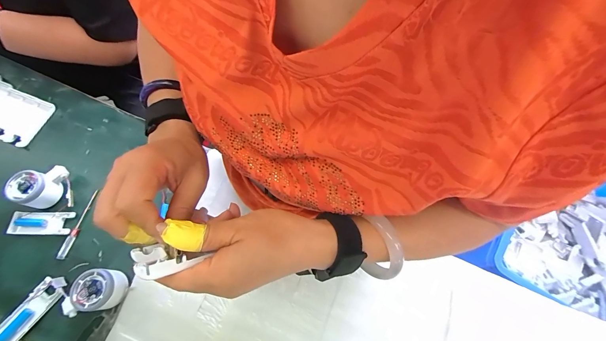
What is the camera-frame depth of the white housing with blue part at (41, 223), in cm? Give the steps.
Opposite edges: (6, 229), (70, 229)
Actual size parallel to the image plane: about 11.3 cm
Size in the image = 70 - 6 = 64 px
Focal length: about 270 px
Distance from the camera = focal length * actual size / size in the image = 270 * 11.3 / 64 = 47.7 cm
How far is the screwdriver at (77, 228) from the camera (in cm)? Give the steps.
Opposite edges: (98, 190), (59, 259)
Actual size parallel to the image plane: about 14.3 cm
Size in the image = sqrt((98 - 59)^2 + (259 - 190)^2) = 79 px
Distance from the camera = focal length * actual size / size in the image = 270 * 14.3 / 79 = 48.9 cm
